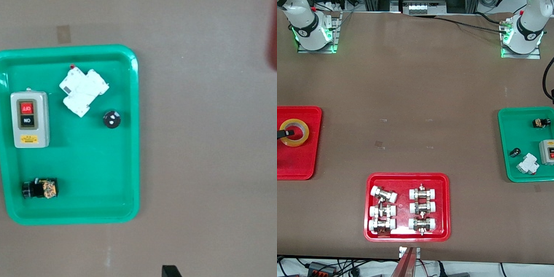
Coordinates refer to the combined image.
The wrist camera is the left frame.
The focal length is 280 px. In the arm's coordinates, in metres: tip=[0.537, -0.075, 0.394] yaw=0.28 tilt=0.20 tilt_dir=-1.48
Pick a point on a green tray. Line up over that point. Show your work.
Green tray: pixel (82, 198)
Going straight down, the gripper lands at: (100, 138)
Gap right in the image ≈ -0.039 m
Gap up in the image ≈ -0.125 m
Image right, in the arm's axes = (cos(yaw), sin(yaw)) = (cos(0.28), sin(0.28)) = (0.961, 0.276)
Image up, in the arm's axes = (-sin(yaw), cos(yaw)) = (-0.276, 0.961)
Move = gap right × image right + gap up × image up = -0.039 × (0.961, 0.276) + (-0.125) × (-0.276, 0.961) = (-0.003, -0.131) m
Goal = tip + move = (0.537, -0.075) + (-0.003, -0.131) = (0.534, -0.206) m
Distance to move = √((-0.003)² + (-0.131)²) = 0.131 m
Lined up to begin with (within 0.02 m)? 0.131 ≥ 0.02, so no
